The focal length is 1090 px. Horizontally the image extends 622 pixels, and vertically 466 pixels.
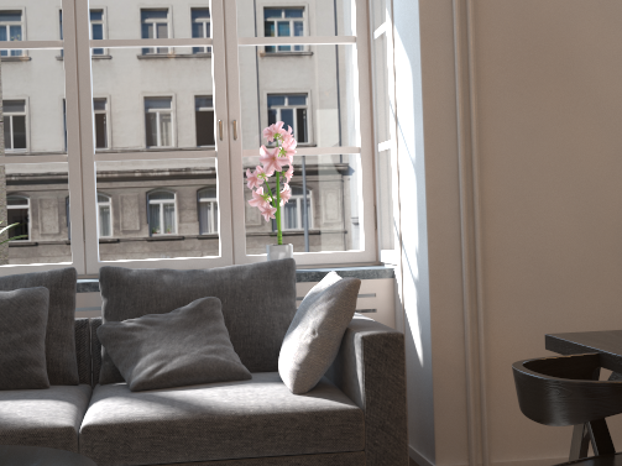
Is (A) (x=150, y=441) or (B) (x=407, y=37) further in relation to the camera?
(B) (x=407, y=37)

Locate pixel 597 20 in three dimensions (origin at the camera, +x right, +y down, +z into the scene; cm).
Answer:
(116, -86, 442)

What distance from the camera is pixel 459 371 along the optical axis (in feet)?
14.3

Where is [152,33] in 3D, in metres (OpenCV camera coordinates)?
(-8.57, -10.77, 59.04)

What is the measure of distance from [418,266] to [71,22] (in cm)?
199

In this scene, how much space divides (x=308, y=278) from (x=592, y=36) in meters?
1.59

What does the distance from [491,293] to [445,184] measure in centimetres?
47

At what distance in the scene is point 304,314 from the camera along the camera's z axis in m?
4.04

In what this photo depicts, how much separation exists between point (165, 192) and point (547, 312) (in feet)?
181

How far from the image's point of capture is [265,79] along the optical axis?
58470 millimetres

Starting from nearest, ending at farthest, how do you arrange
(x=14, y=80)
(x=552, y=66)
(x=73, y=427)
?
1. (x=73, y=427)
2. (x=552, y=66)
3. (x=14, y=80)

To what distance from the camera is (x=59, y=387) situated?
167 inches

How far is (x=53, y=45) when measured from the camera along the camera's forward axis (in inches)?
199

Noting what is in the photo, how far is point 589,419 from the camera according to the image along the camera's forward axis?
2.43 meters

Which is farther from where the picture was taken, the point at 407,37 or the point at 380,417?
the point at 407,37

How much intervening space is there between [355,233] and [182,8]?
1533 centimetres

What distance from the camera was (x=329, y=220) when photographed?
57.8 meters

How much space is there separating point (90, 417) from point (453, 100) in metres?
1.85

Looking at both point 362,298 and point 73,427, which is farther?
point 362,298

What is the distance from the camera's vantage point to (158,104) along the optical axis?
59.1 meters

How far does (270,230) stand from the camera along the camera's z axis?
58.2 meters

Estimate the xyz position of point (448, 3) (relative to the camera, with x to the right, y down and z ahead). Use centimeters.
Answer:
(54, -91, 433)

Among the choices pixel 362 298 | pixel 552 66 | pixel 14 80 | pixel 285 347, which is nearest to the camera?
pixel 285 347
